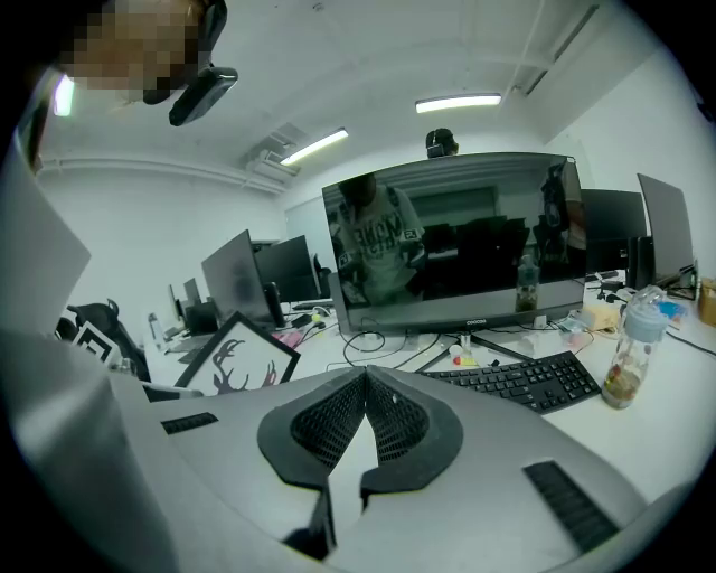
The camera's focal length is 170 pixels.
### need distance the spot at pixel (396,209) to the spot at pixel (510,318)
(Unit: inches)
14 inches

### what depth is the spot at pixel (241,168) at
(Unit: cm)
253 centimeters

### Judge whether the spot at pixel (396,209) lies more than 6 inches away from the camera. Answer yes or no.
Yes

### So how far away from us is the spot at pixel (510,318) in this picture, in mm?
304 millimeters

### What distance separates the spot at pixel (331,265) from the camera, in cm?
337 centimeters

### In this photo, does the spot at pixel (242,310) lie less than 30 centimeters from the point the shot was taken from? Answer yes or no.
No

